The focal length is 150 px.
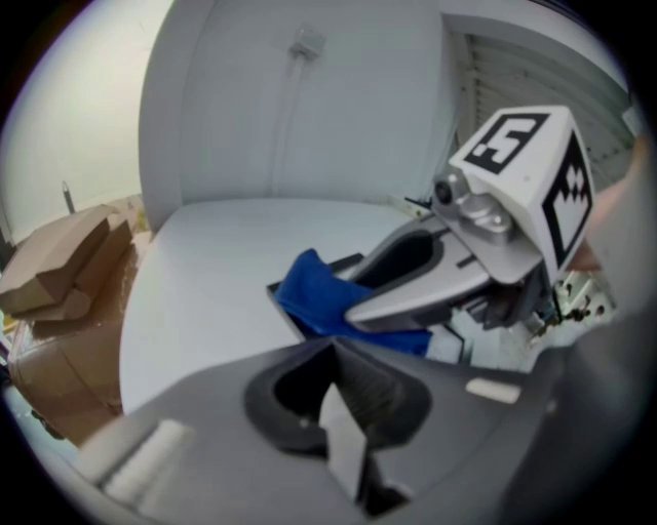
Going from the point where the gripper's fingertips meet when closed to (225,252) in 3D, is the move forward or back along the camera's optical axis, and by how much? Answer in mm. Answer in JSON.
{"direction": "forward", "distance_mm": 78}

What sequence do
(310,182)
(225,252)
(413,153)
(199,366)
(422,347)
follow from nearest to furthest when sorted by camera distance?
(199,366), (422,347), (225,252), (310,182), (413,153)

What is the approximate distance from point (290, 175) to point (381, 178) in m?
0.532

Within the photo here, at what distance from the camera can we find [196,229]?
21.6cm

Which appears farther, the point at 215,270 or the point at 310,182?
the point at 310,182

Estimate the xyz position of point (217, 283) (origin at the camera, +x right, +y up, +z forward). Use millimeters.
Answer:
(-121, -23, 145)

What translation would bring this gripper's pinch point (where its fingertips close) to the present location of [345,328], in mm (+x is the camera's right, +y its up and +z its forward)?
(4, 2, 4)

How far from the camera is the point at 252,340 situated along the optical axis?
4.32 inches

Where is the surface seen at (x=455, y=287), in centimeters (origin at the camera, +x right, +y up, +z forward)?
(6.5, -1.3, 6.7)

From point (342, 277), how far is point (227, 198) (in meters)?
0.396

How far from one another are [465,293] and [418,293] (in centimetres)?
2.6

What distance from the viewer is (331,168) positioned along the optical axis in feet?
1.728

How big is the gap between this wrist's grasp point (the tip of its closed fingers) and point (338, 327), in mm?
5

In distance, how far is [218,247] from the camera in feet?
0.630

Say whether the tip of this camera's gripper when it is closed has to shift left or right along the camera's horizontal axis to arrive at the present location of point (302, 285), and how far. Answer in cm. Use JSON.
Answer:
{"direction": "left", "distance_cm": 2.8}

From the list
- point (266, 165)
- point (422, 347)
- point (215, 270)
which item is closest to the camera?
point (422, 347)

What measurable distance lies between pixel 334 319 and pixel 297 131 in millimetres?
518

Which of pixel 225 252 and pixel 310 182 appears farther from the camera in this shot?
pixel 310 182

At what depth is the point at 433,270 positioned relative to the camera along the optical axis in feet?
0.274

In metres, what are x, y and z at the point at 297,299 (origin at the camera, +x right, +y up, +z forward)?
(-0.023, -0.026, 0.105)

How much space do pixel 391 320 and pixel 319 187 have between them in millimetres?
561

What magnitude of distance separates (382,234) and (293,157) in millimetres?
358

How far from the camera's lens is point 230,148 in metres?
0.295

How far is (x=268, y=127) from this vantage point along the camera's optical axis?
0.323 metres

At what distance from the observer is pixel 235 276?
16.0 cm

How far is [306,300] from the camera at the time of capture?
0.355 ft

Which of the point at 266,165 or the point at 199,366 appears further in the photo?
the point at 266,165
